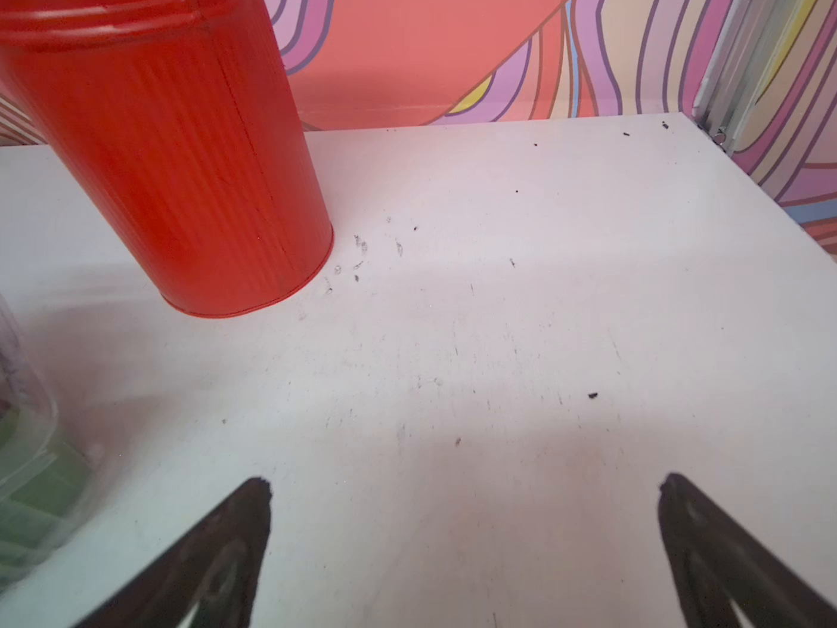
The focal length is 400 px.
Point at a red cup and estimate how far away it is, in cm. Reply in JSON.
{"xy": [118, 22], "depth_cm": 13.9}
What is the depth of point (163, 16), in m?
0.145
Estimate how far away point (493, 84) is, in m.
0.398
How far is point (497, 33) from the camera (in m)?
0.370
